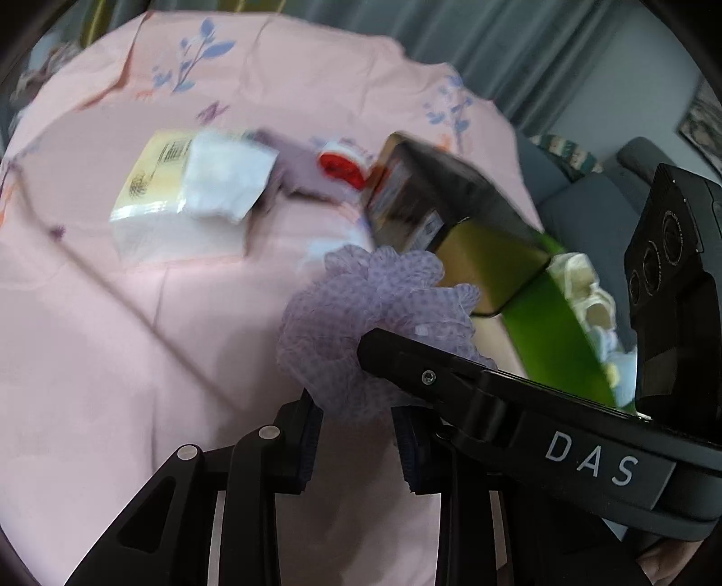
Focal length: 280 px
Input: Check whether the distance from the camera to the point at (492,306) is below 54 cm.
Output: yes
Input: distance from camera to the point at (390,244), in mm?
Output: Depth: 215 mm.
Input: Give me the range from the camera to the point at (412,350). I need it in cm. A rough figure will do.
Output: I'd say 9 cm.
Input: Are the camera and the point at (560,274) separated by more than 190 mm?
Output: yes
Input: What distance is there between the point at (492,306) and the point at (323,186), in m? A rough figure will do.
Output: 0.20 m or so.
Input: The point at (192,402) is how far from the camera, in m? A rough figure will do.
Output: Around 0.12 m.
